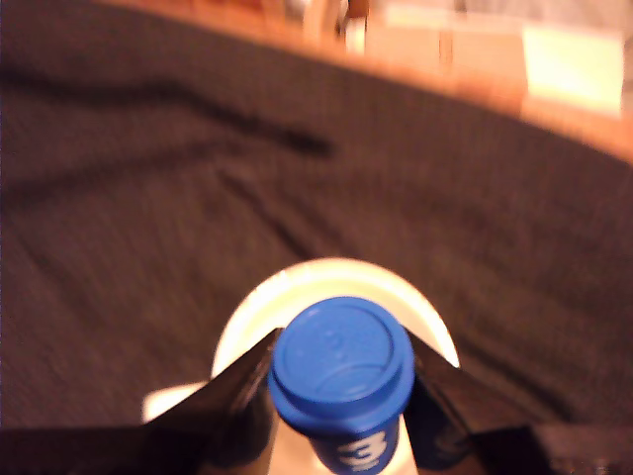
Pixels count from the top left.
Q: Camera distance of point x=628, y=267 in meters?
A: Around 0.252 meters.
Q: Point x=491, y=64 closer than 0.3 meters to the lens?
A: No.
Q: Find the blue coffee capsule. Give the pixel, then the depth in meters. If it isn't there, say "can't see it".
A: x=341, y=372, 0.085 meters
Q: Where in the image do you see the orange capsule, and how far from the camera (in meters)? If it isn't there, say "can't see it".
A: can't see it
